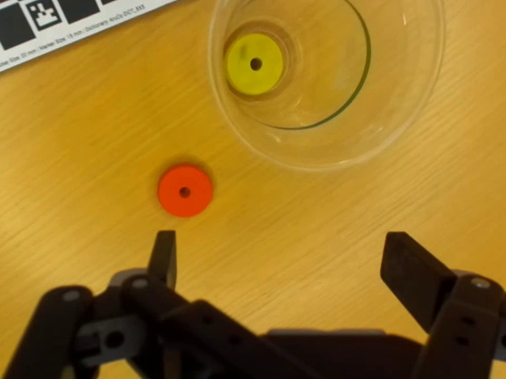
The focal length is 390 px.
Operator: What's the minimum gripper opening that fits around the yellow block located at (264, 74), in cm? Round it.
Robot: 4 cm
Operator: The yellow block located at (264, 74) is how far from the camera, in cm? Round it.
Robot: 24 cm
